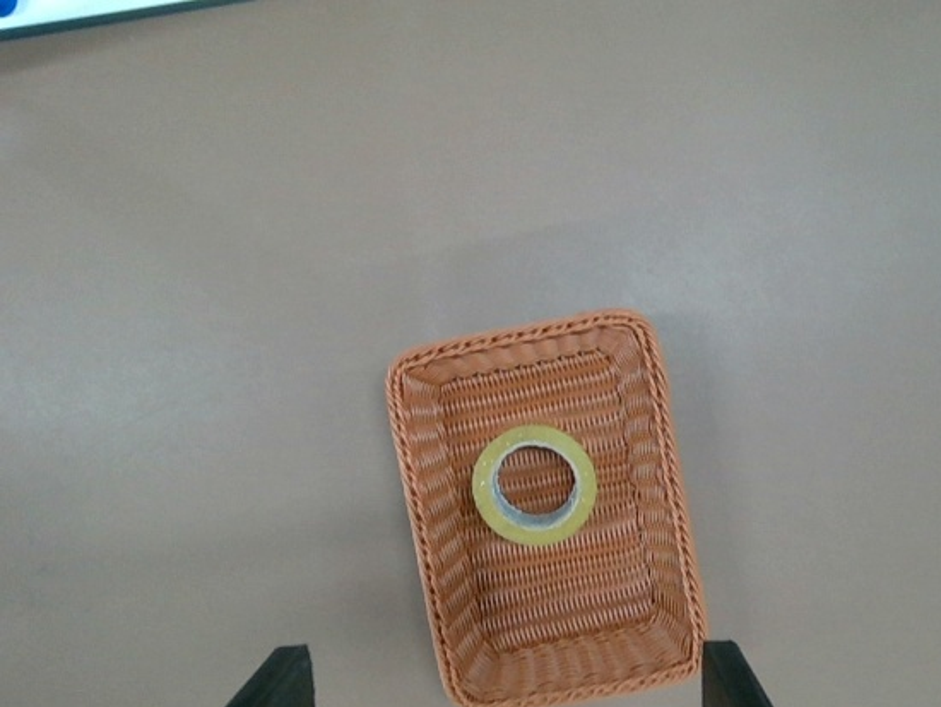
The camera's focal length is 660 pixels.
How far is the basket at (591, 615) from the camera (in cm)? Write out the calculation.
Real size ≈ 34.0 cm
Edges: (514, 329), (586, 697)
Apparent size = √((586 - 514)² + (697 - 329)²) = 375 px
Distance from the camera = focal length · real size / apparent size = 660 · 34.0 / 375 = 59.8 cm
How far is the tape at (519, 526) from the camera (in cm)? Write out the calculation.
Real size ≈ 11.4 cm
Edges: (473, 485), (596, 485)
Apparent size = 596 - 473 = 123 px
Distance from the camera = focal length · real size / apparent size = 660 · 11.4 / 123 = 61.2 cm
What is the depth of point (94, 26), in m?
0.637
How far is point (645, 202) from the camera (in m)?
0.630
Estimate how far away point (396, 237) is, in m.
0.640
